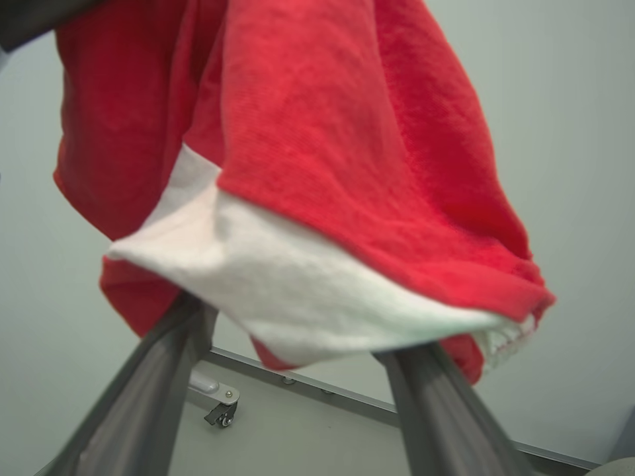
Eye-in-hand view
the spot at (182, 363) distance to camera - 7.2 cm
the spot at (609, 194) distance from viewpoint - 49.9 cm
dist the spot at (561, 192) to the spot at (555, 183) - 1.6 cm
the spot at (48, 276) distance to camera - 48.2 cm
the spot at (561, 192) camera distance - 51.7 cm
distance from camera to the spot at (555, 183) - 51.6 cm
